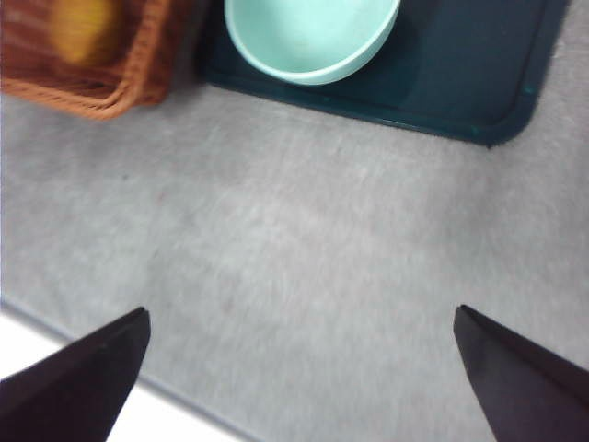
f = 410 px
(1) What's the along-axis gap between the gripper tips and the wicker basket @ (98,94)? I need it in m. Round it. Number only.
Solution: 0.24
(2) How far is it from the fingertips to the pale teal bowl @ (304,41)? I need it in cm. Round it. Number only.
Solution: 26
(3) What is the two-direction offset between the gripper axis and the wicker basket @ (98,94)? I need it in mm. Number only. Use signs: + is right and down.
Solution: -163, -45
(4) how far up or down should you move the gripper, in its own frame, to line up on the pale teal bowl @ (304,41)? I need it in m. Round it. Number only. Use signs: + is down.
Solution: -0.08
